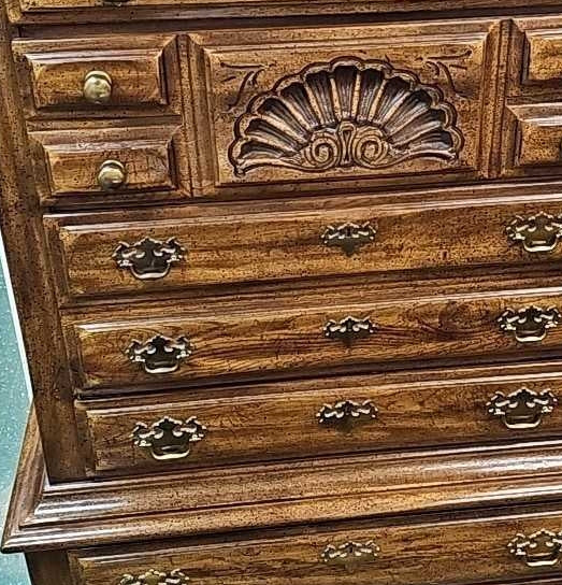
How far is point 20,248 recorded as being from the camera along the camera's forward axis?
4.29ft

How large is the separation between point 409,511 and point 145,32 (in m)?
0.80

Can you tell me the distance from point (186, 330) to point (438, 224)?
373 mm

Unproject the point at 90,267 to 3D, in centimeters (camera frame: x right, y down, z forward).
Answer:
(-25, -3, 132)

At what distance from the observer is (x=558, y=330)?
1425 mm

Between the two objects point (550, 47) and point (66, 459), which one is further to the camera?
point (66, 459)

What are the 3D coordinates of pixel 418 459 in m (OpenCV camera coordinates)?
(0.21, 0.26, 1.54)

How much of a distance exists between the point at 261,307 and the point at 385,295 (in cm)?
17

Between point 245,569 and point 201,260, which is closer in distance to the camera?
point 201,260

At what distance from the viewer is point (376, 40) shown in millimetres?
1205

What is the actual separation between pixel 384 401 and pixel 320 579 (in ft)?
1.10

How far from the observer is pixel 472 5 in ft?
3.94

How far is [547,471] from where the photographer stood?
1.54 metres

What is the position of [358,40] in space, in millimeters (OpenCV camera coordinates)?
(94, -305, 1205)

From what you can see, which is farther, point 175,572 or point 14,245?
point 175,572

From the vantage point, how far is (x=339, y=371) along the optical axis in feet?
4.74

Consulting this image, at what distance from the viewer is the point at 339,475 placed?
1.52m

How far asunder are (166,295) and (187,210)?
13 cm

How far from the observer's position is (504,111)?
4.12ft

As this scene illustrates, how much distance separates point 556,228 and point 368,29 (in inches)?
15.0

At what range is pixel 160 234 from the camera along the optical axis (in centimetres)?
131
